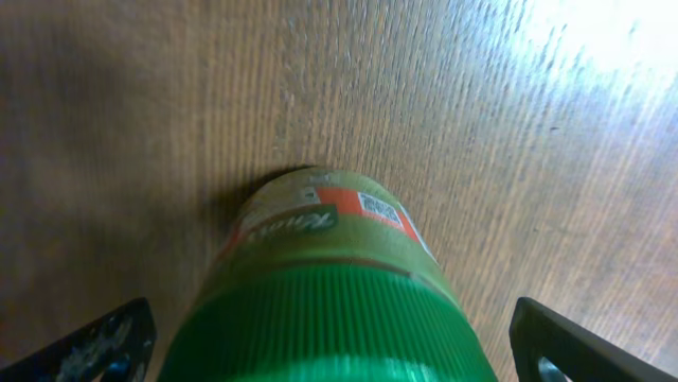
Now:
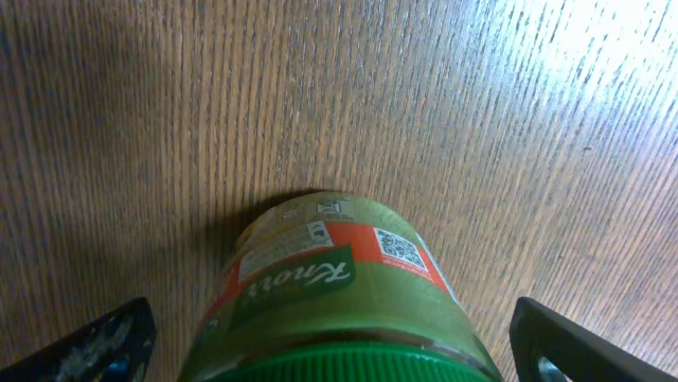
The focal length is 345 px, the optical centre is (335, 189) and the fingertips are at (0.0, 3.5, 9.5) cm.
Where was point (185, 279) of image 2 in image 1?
[193, 250]
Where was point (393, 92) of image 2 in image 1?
[377, 78]
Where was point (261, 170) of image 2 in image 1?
[260, 148]
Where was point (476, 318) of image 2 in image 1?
[459, 289]
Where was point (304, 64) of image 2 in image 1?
[297, 53]
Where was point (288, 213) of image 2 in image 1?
[283, 183]
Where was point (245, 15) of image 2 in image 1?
[246, 10]
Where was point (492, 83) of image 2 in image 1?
[465, 69]
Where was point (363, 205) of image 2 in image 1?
[350, 176]
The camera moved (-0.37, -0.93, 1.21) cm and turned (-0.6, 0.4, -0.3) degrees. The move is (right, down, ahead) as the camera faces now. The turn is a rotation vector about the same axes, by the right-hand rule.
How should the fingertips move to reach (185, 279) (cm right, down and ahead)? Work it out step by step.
Same point in image 1: (193, 250)
Lens distortion: small
With the camera's turn undone = (193, 250) rotated by (0.6, -0.4, 0.3) degrees = (190, 246)
Parallax in y = 246 - 279 = -33 px
Pixels from centre = 246 - 189 = 57 px
Depth = (focal length * move down - pixels from centre * move ahead) / parallax = (345 * (-0.93) - 57 * 1.21) / (-33) = (-320.85 - 68.97) / (-33) = -389.82 / (-33) = 11.8 cm
Right of the camera = (x - centre x) * depth / focal length = (185 - 335) * 11.8 / 345 = -5.1 cm
Down from the camera = (y - centre y) * depth / focal length = (279 - 189) * 11.8 / 345 = 3.1 cm
Offset = (right, down, depth) - fingertips = (-5.1, 3.1, 11.8) - (0.0, 3.5, 9.5) = (-5.1, -0.4, 2.3) cm
Between the fingers? no
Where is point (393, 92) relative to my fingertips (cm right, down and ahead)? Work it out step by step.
Same point in image 1: (377, 78)
Lens distortion: small
With the camera's turn undone = (377, 78) rotated by (0.6, -0.4, 0.3) degrees = (375, 74)
Parallax in x = 375 - 393 = -18 px
Pixels from centre = 375 - 335 = 40 px
Depth = (focal length * move right - pixels from centre * move ahead) / parallax = (345 * (-0.37) - 40 * 1.21) / (-18) = (-127.65 - 48.4) / (-18) = -176.05 / (-18) = 9.8 cm
Right of the camera = (x - centre x) * depth / focal length = (393 - 335) * 9.8 / 345 = 1.6 cm
Down from the camera = (y - centre y) * depth / focal length = (92 - 189) * 9.8 / 345 = -2.8 cm
Offset = (right, down, depth) - fingertips = (1.6, -2.8, 9.8) - (0.0, 3.5, 9.5) = (1.6, -6.3, 0.3) cm
Between the fingers? no
